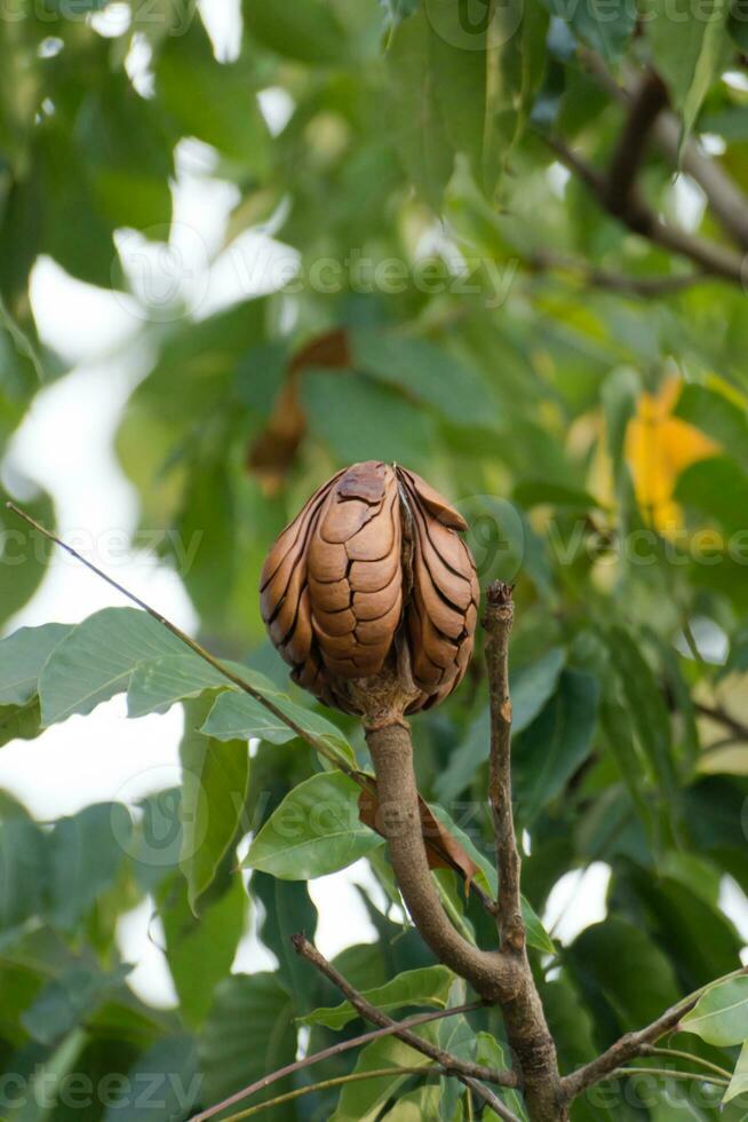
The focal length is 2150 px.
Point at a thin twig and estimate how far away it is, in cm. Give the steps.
Location: (503, 764)
Edges: (496, 582), (514, 949)
Size in pixels = sqrt((514 - 496)**2 + (949 - 582)**2) = 367 px
Real size ~ 8.3 cm
Distance = focal length * real size / size in pixels = 2150 * 8.3 / 367 = 48.6 cm
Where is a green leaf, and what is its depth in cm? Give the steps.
Location: (209, 798)
Edges: (193, 908), (209, 700)
Size in pixels = sqrt((209 - 193)**2 + (908 - 700)**2) = 209 px
Real size ~ 5.6 cm
Distance = focal length * real size / size in pixels = 2150 * 5.6 / 209 = 57.6 cm
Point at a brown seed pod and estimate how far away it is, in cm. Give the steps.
Location: (374, 593)
Edges: (367, 460), (379, 710)
Size in pixels = sqrt((379 - 367)**2 + (710 - 460)**2) = 250 px
Real size ~ 5.8 cm
Distance = focal length * real size / size in pixels = 2150 * 5.8 / 250 = 49.9 cm
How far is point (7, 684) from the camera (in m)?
0.559
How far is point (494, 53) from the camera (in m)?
0.680
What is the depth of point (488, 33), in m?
0.664
